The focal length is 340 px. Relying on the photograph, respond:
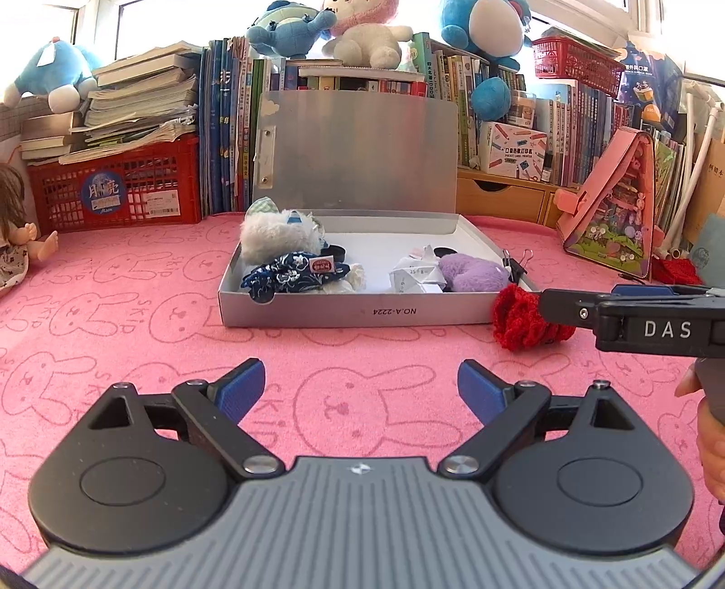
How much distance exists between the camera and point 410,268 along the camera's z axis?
0.321 m

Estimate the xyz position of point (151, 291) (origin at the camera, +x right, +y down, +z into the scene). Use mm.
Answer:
(-222, 7, 308)

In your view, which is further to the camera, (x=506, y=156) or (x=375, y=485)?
(x=506, y=156)

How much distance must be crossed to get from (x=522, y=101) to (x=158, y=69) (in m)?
0.602

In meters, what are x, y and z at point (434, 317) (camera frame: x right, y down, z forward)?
(0.063, 0.029, 0.292)

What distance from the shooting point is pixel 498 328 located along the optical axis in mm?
282

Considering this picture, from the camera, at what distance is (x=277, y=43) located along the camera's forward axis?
1.450ft

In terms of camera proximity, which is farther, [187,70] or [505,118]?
[505,118]

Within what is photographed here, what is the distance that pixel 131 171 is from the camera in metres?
0.432

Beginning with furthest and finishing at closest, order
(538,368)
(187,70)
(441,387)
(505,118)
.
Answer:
(505,118) > (187,70) > (538,368) > (441,387)

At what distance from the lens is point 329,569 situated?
3.5 cm

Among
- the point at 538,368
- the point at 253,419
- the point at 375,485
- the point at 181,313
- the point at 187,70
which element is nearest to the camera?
the point at 375,485

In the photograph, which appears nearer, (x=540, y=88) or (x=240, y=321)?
(x=240, y=321)

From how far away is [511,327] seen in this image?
0.870ft

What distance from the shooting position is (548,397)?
84 mm

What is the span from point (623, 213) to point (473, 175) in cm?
27.6

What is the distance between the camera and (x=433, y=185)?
50.5 cm

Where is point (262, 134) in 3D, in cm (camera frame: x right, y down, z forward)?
(-15.2, -22.7, 46.3)

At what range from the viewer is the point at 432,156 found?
1.623 ft

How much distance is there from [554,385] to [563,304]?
0.385ft

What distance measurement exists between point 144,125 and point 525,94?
0.636 m

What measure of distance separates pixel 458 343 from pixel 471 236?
21.9 cm

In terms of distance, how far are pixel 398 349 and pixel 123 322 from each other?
254 millimetres
